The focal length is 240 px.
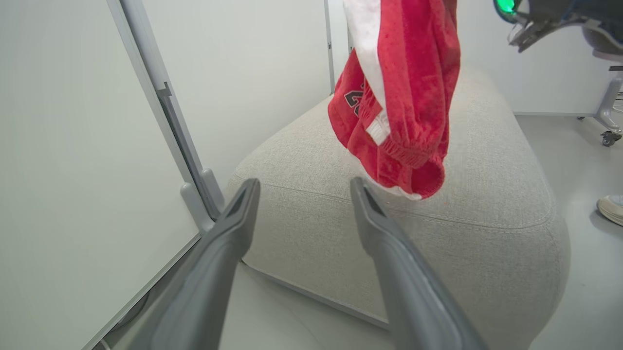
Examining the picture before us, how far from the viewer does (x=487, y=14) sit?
1055 millimetres

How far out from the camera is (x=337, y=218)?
353mm

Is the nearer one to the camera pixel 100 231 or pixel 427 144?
pixel 427 144

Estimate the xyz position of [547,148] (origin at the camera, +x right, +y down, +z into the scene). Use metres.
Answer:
(1.004, -0.081, 0.980)

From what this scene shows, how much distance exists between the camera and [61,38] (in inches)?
15.40

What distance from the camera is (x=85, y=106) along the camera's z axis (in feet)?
1.438

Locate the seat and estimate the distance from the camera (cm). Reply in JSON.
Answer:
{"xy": [487, 204], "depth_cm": 28.8}

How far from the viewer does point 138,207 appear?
1.797 ft

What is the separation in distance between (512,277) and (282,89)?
98.1cm

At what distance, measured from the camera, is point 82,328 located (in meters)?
0.454

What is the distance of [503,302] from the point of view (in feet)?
0.900

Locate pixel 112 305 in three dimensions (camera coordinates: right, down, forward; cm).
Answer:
(-44.8, 30.9, 50.7)

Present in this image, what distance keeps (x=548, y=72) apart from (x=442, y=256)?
1382 mm

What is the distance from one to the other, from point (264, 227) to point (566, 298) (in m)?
0.634

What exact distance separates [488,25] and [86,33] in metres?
1.464

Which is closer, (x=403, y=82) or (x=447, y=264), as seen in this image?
(x=403, y=82)

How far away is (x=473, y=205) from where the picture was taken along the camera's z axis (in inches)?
11.44

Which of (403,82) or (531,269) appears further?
(531,269)
